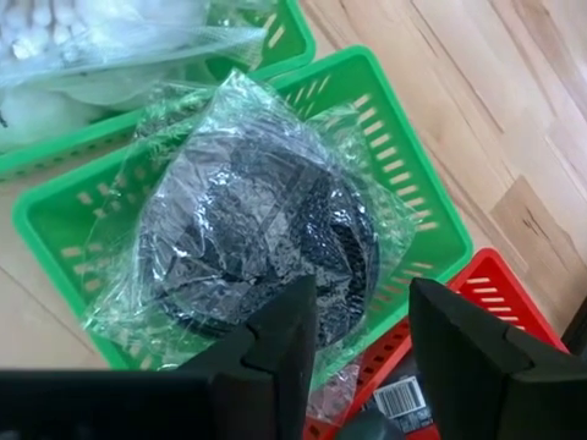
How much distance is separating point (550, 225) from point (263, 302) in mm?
246

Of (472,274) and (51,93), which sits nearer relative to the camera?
(51,93)

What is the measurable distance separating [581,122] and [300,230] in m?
0.29

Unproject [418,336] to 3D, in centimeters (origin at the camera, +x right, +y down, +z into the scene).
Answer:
(3.0, 2.8, 9.3)

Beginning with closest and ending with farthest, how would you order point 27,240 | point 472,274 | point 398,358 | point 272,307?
point 272,307 → point 27,240 → point 398,358 → point 472,274

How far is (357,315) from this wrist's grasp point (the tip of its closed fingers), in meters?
0.05

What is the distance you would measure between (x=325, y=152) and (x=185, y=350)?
0.09 m

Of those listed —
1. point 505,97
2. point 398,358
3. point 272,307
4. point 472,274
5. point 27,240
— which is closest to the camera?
point 272,307

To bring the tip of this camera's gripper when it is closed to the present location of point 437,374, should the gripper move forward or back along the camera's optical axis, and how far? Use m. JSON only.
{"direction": "back", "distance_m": 0.025}

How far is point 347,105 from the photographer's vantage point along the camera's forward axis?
19.2cm

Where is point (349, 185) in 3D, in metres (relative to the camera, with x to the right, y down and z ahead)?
(0.022, -0.014, 0.157)

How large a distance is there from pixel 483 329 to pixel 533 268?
9.54 inches

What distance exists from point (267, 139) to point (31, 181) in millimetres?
113

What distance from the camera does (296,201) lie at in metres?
0.14

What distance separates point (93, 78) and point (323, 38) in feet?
0.45

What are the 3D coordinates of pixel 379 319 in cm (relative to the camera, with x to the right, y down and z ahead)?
(3.7, 4.3, 16.8)

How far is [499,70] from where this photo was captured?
27.6 cm

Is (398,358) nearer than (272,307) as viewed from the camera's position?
No

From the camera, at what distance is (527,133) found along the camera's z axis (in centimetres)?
27.9

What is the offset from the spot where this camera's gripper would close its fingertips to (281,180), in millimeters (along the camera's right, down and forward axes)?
(-23, -33, 36)

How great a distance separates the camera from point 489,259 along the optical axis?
0.612 feet

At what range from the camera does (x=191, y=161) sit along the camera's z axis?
0.14 meters

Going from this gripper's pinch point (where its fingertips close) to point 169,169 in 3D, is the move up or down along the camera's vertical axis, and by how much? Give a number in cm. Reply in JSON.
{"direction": "up", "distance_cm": 3.6}

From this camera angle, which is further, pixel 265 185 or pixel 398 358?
pixel 398 358

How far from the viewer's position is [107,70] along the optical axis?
14.2cm

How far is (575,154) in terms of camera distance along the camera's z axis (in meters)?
0.29

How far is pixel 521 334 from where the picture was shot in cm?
6.8
